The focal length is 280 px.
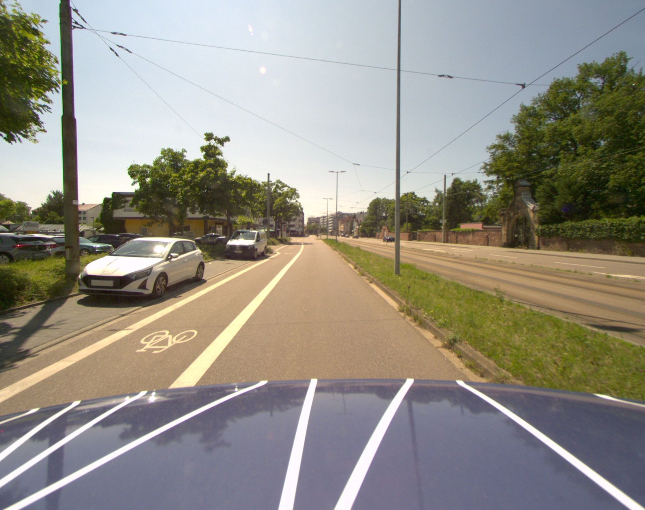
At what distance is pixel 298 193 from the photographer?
47364 mm

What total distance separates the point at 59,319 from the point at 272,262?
1211cm

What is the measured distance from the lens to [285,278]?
10.9 m

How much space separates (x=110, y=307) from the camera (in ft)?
21.5

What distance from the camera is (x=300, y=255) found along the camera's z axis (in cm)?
2201

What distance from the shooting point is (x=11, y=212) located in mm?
28323

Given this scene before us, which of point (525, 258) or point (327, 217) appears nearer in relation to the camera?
point (525, 258)

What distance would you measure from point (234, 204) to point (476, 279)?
18.8 meters

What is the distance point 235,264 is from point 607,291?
15.2 meters

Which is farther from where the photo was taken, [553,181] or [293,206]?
[293,206]

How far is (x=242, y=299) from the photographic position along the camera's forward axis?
7.55 metres

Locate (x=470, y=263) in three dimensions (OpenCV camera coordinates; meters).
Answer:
(8.04, 0.43, 15.93)

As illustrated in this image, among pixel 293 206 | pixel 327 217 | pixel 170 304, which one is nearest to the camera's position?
pixel 170 304

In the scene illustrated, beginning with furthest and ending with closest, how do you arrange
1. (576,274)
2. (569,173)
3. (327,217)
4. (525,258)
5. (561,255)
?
(327,217) > (569,173) > (561,255) > (525,258) > (576,274)

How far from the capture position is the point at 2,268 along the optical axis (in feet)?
36.5

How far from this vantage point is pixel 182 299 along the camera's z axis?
7743mm

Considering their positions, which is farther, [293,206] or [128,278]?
[293,206]

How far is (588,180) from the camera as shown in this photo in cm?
2189

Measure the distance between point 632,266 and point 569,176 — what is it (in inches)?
513

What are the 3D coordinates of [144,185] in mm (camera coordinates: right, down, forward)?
(-16120, -6274, 24730)

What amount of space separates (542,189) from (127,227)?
165 ft

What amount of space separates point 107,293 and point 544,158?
1722 inches

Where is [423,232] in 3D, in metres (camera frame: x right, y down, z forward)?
(18.79, -4.38, 53.94)
